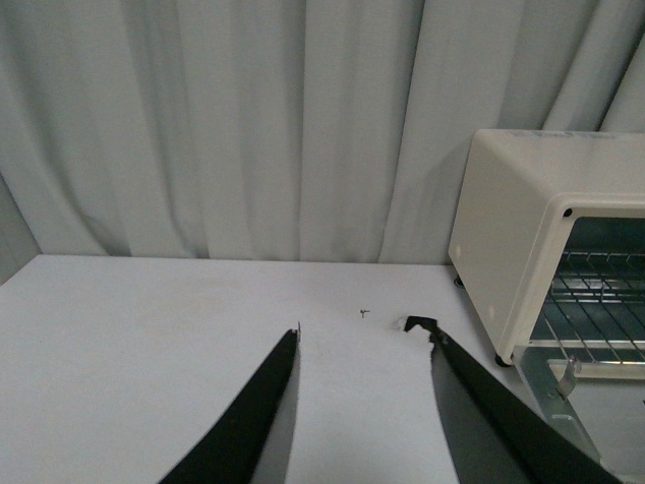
How far does the surface at <55, 55> lie from the point of view of this shot, in cm? 45.0 centimeters
What is the depth value of the surface at <239, 57>, in cm? 44.1 centimeters
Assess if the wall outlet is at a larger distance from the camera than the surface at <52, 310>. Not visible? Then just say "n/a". n/a
